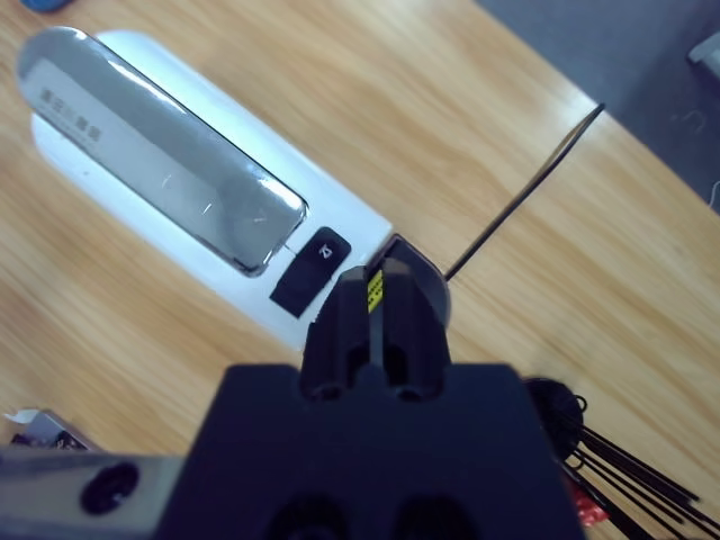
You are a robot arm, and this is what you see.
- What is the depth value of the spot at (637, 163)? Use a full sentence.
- Measured from the camera, the spot at (637, 163) is 411 millimetres away.
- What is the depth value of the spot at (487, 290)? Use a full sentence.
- Measured from the camera, the spot at (487, 290) is 403 millimetres away.
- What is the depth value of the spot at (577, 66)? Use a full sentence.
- Measured from the camera, the spot at (577, 66) is 1198 millimetres away.
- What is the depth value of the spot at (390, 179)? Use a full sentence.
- Measured from the camera, the spot at (390, 179) is 396 millimetres away.
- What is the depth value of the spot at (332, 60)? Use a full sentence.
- Measured from the camera, the spot at (332, 60) is 394 millimetres away.
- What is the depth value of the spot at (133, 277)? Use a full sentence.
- Measured from the camera, the spot at (133, 277) is 379 millimetres away.
